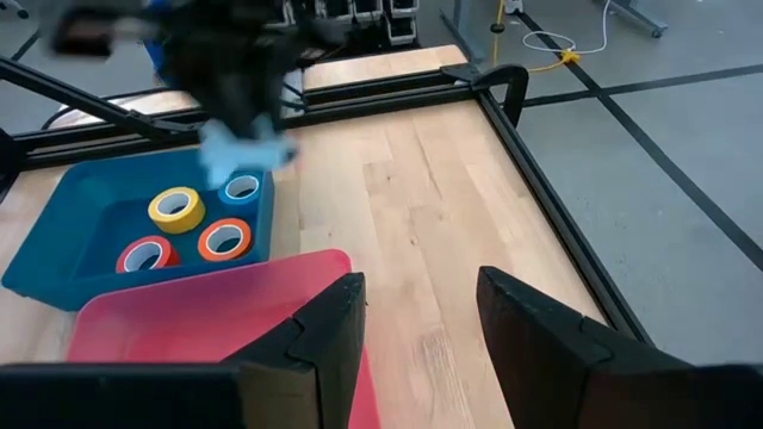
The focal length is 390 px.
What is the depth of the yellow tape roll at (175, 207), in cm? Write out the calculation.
Physical size ≈ 5.9 cm
Edges: (154, 222), (199, 199)
Size in pixels = √((199 - 154)² + (222 - 199)²) = 51 px
Depth = focal length · physical size / size in pixels = 390 · 5.9 / 51 = 45.1 cm
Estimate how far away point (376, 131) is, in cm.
59.5
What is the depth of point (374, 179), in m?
0.531
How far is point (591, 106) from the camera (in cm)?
199.2
